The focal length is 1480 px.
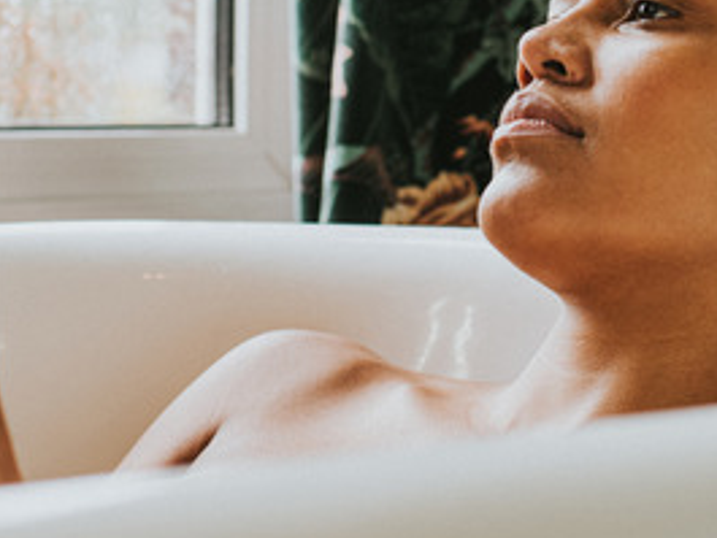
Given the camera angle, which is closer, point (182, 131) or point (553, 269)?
point (553, 269)

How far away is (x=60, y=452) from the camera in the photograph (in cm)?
123

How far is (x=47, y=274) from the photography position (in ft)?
4.07

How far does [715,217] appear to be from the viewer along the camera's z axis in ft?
3.01

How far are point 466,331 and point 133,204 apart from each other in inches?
23.8

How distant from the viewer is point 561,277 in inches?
36.9

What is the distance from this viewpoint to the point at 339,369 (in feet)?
3.54

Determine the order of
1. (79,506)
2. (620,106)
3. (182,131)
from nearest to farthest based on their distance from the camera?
(79,506) → (620,106) → (182,131)

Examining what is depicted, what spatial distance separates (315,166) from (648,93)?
2.33 feet

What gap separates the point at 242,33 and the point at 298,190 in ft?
0.98

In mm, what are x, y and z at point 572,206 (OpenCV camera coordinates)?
(132, -38, 904)

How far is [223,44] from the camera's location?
6.05 feet

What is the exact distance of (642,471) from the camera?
0.40 meters

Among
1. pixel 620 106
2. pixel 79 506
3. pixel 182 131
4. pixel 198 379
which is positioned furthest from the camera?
pixel 182 131

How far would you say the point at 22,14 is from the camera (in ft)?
5.69

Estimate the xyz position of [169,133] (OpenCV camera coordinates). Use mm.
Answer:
(-218, -158, 1742)

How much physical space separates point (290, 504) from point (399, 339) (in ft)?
2.97

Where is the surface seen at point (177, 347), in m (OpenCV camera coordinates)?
(-0.15, 0.06, 1.26)

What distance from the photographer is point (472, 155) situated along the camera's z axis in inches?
64.0

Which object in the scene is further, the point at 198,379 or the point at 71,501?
the point at 198,379

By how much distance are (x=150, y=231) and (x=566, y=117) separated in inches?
18.5

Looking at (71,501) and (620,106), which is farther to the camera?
(620,106)

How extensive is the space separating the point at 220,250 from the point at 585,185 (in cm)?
45
